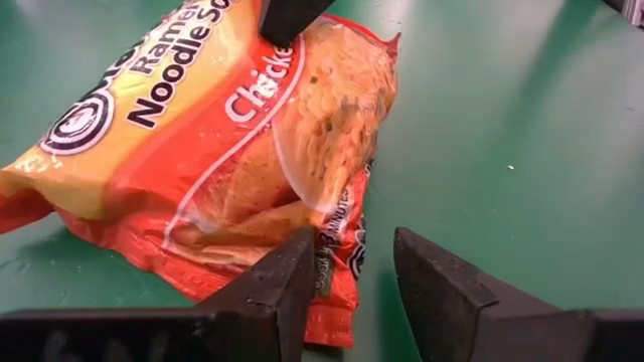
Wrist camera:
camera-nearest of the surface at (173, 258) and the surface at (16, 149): The surface at (173, 258)
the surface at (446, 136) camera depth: 16.4 centimetres
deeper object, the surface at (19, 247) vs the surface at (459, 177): The surface at (459, 177)
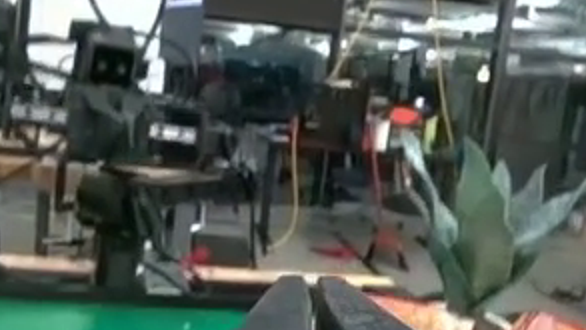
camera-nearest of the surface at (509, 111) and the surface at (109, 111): The surface at (109, 111)
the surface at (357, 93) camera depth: 523.6 centimetres
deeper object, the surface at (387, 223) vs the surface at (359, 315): The surface at (387, 223)
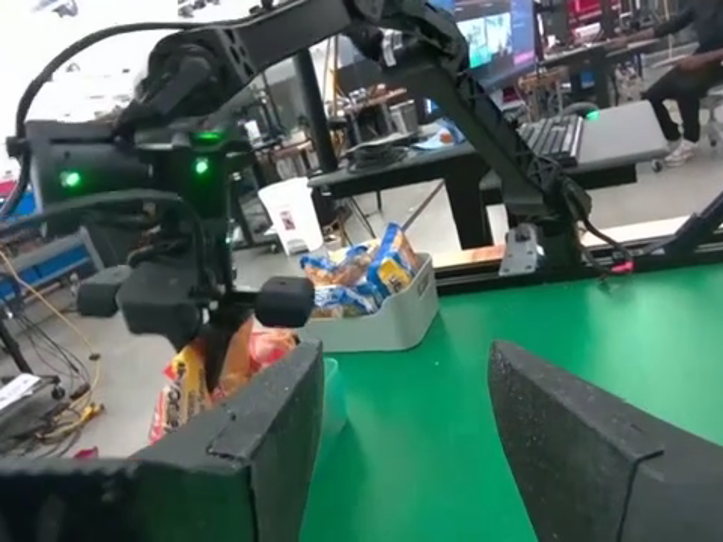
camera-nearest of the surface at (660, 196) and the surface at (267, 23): The surface at (267, 23)
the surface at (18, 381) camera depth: 300.1 centimetres
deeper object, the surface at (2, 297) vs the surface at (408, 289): The surface at (2, 297)
